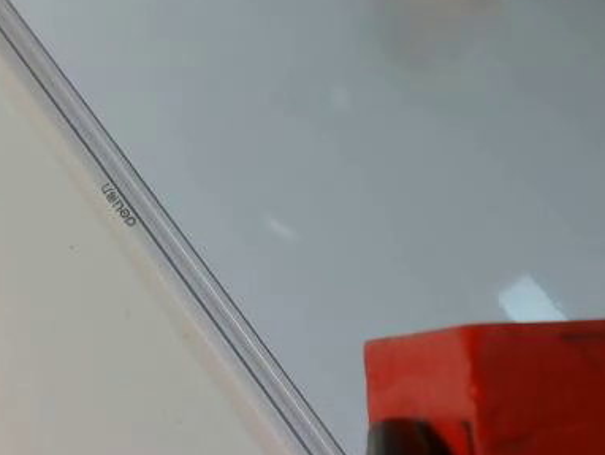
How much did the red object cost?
Can't tell from the photo.
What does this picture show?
A red block-like object sits in the lower right in front of a glossy grey surface, which has a metallic edge strip with a small printed logo and a pale surface beside it.
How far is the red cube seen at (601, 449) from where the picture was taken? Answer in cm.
10.7
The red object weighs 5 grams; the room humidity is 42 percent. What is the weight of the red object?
5 grams
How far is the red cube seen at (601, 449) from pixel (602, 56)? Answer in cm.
34.8
